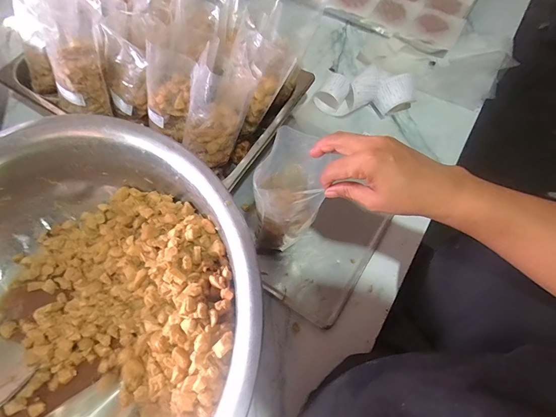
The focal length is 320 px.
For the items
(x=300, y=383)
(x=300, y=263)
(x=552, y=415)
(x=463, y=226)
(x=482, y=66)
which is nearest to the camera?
(x=552, y=415)

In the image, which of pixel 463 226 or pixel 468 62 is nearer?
pixel 463 226

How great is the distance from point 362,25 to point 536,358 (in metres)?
0.753

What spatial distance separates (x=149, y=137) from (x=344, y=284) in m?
0.383

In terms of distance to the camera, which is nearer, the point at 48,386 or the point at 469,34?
the point at 48,386

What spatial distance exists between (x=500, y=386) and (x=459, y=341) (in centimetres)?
16.9

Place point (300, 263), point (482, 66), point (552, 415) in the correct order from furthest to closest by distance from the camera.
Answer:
point (482, 66)
point (300, 263)
point (552, 415)

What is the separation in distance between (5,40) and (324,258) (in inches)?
36.05

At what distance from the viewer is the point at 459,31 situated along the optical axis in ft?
2.363

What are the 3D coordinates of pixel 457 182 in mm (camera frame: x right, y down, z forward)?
(164, -24, 293)

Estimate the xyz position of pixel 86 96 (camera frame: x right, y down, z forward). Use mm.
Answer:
(-314, -183, 525)

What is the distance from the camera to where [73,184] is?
54.8cm

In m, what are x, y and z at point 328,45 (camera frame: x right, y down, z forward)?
(0.117, -0.382, 0.749)

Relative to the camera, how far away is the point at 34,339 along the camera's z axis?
0.482 meters

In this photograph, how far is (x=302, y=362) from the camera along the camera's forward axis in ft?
1.626

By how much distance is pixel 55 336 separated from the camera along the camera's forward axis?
1.609 ft

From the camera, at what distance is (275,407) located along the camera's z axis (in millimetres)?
473

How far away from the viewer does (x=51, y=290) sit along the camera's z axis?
52.5cm

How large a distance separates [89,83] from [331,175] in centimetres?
43.1

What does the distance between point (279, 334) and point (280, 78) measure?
40.8 centimetres

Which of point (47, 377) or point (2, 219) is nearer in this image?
point (47, 377)

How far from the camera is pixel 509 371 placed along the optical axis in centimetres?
22.3

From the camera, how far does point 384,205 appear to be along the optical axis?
0.312m
